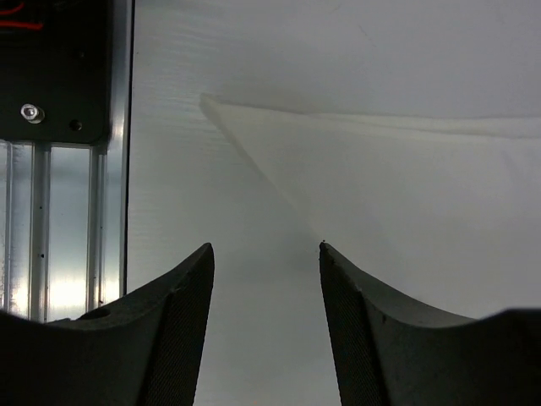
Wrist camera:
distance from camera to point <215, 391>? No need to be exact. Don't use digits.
nine inches
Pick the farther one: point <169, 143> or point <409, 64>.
point <409, 64>
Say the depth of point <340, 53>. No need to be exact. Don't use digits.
nine inches
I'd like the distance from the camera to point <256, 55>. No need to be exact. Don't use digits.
nine inches
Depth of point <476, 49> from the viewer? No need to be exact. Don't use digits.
ten inches
